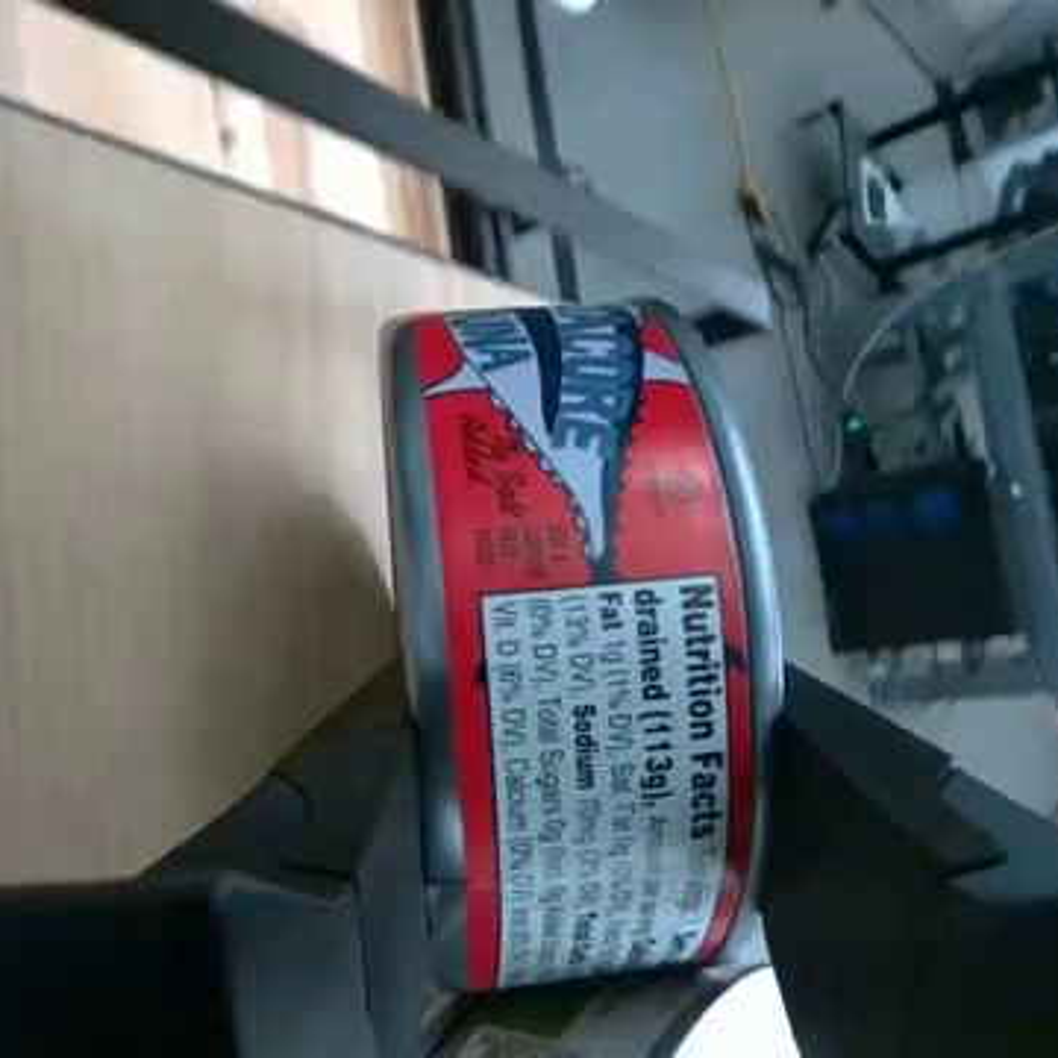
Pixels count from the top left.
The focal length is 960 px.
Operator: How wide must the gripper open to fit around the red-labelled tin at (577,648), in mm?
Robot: 33 millimeters
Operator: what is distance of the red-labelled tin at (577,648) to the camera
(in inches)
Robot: 3.3 inches
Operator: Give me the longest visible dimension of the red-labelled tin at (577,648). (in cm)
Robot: 6.6 centimeters
